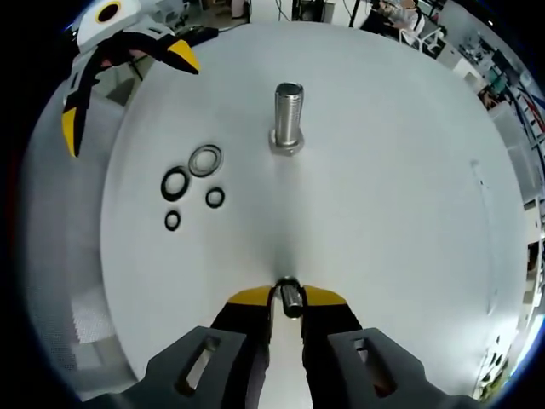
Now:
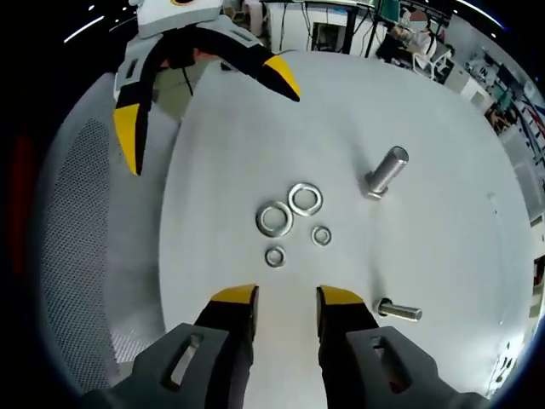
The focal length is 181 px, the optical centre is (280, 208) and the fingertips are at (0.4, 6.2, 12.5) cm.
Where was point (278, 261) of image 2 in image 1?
[175, 224]
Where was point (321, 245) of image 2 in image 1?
[214, 207]
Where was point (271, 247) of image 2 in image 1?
[170, 211]
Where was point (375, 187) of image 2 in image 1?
[283, 140]
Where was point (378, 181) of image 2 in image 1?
[284, 131]
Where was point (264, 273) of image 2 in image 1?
[164, 237]
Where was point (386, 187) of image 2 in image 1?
[299, 140]
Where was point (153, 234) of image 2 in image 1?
[99, 212]
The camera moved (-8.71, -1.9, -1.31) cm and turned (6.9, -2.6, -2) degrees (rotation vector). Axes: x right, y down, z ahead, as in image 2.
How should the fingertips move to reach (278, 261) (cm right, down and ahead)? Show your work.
In image 1: (175, 224)
Lens distortion: too large to triangulate
Estimated depth ≈ 15.7 cm
Right of the camera ≈ -0.1 cm
Down from the camera ≈ 4.8 cm
Offset = (right, down, depth) - fingertips = (-0.1, 4.8, 15.7) - (0.4, 6.2, 12.5) = (-0.5, -1.4, 3.2) cm
Between the fingers? no
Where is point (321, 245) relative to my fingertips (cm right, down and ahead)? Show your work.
In image 1: (214, 207)
Lens distortion: small
Without the rotation = (214, 207) rotated by (-6.9, 2.6, 2) degrees = (223, 227)
Parallax in x = 223 - 321 = -98 px
Pixels from centre = 223 - 280 = -57 px
Depth = (focal length × move right - pixels from centre × move ahead) / parallax = (181 × (-8.71) - (-57) × (-1.31)) / (-98) = (-1576.51 - 74.67) / (-98) = -1651.18 / (-98) = 16.8 cm
Right of the camera ≈ 4.0 cm
Down from the camera ≈ 3.6 cm
Offset = (right, down, depth) - fingertips = (4.0, 3.6, 16.8) - (0.4, 6.2, 12.5) = (3.6, -2.6, 4.3) cm
Between the fingers? no
